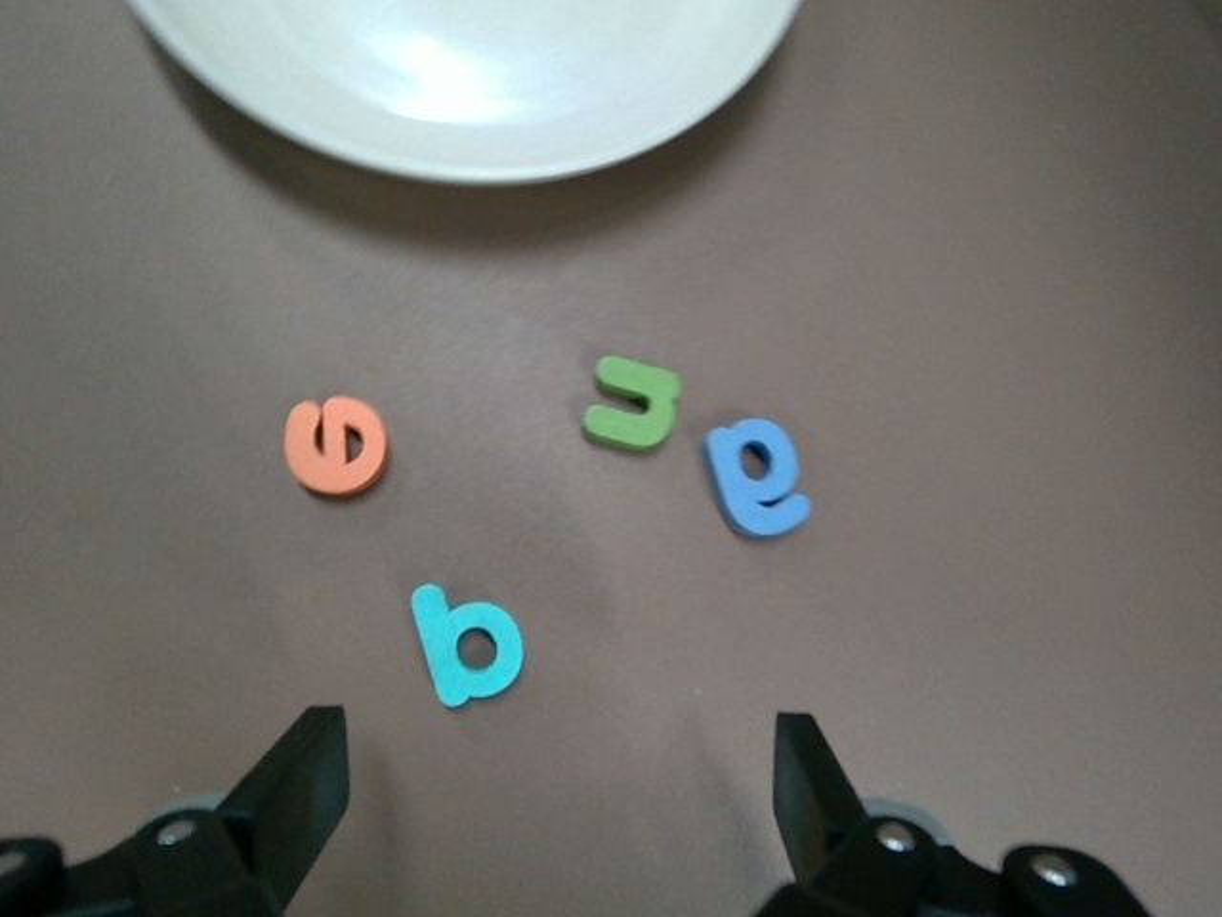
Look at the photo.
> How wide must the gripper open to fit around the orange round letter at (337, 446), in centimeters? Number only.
2.7
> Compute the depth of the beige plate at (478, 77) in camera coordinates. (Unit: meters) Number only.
0.217
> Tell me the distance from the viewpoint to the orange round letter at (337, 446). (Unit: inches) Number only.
7.6
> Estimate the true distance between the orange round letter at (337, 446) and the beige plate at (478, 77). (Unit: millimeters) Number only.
117
